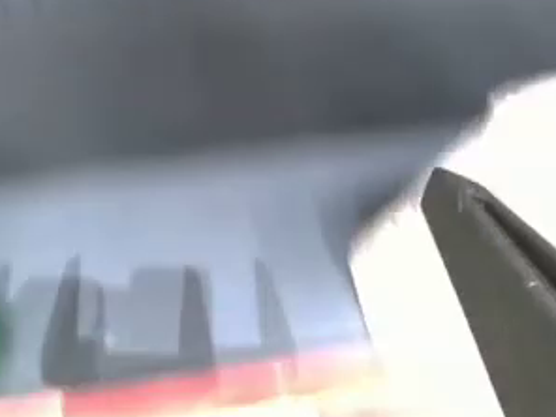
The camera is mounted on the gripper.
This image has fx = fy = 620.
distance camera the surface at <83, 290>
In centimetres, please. The camera is 34.3cm from the surface at <83, 290>.
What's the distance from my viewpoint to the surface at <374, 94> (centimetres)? Its depth is about 46.2cm.
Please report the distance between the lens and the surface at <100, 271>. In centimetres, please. Roughly 35.1cm.
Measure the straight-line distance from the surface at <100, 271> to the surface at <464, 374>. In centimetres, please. Estimated: 20.8cm.
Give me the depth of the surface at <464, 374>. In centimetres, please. Estimated at 36.4cm.
